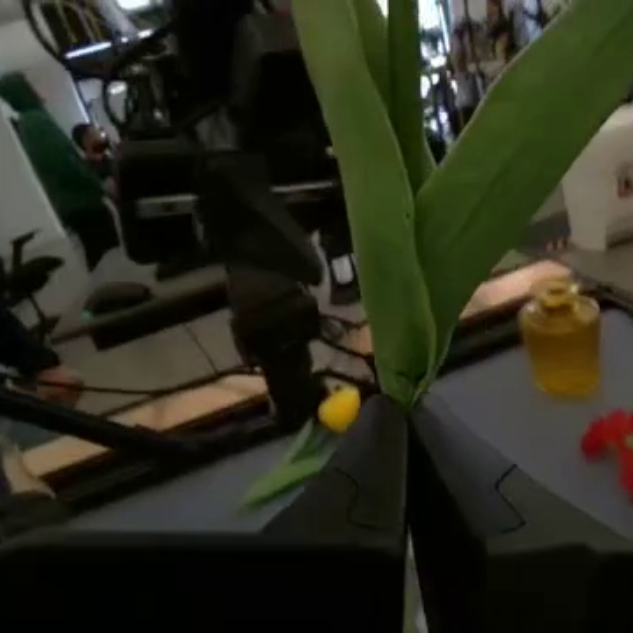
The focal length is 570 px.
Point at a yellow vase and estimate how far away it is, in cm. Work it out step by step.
Location: (560, 341)
Edge pixels: (560, 278), (560, 396)
Apparent size = 396 - 278 = 118 px
Physical size ≈ 10.9 cm
Depth = focal length · physical size / apparent size = 570 · 10.9 / 118 = 52.7 cm
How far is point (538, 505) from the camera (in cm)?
6.5
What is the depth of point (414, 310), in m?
0.110
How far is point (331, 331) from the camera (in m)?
0.705
